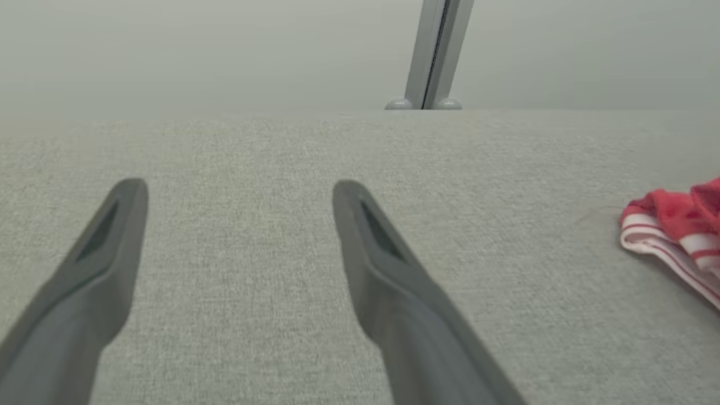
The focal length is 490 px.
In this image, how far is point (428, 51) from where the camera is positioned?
67.5 centimetres

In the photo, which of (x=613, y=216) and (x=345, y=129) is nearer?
(x=613, y=216)

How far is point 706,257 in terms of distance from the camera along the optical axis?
249 millimetres

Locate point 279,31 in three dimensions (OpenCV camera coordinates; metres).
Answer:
(-0.100, -0.219, 0.605)

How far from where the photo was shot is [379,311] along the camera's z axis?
8.3 centimetres

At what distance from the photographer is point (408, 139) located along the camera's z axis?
1.147ft

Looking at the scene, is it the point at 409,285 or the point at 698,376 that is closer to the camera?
the point at 409,285

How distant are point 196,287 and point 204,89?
484 mm

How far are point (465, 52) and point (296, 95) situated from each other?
234mm

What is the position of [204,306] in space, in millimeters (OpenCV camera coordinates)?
(-64, 44, 198)

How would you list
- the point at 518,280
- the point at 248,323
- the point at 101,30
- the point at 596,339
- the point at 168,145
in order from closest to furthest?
the point at 248,323 < the point at 596,339 < the point at 518,280 < the point at 168,145 < the point at 101,30

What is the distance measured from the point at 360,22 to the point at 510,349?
0.509 m

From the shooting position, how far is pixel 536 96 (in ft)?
2.470

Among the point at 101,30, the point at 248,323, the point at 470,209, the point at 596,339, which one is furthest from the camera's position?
the point at 101,30

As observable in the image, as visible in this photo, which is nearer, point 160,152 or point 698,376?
point 698,376

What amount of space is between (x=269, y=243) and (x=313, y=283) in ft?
0.107

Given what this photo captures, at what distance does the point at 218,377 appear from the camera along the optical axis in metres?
0.175

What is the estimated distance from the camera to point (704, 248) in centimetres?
25.2

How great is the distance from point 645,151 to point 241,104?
1.506ft

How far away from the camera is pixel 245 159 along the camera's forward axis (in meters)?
0.300

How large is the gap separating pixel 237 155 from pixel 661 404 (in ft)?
0.758

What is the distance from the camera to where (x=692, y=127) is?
42.5 centimetres

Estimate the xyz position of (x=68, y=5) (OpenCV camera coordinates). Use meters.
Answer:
(-0.352, -0.241, 0.521)
